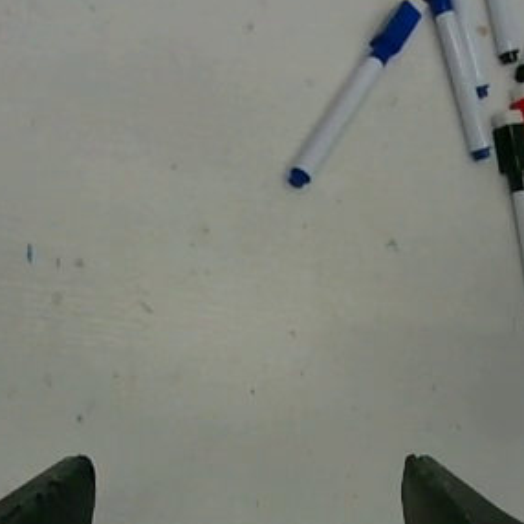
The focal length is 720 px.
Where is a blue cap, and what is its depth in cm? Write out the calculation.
Location: (398, 30)
Endpoints: (377, 57), (415, 6)
Apparent size = √((415 - 377)² + (57 - 6)²) = 64 px
True size ≈ 3.0 cm
Distance from the camera = focal length × true size / apparent size = 720 × 3.0 / 64 = 33.8 cm
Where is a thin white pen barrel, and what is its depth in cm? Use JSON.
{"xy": [345, 107], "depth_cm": 31.8}
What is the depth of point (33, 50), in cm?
26.6
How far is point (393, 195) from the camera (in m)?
0.332
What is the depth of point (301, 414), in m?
0.309
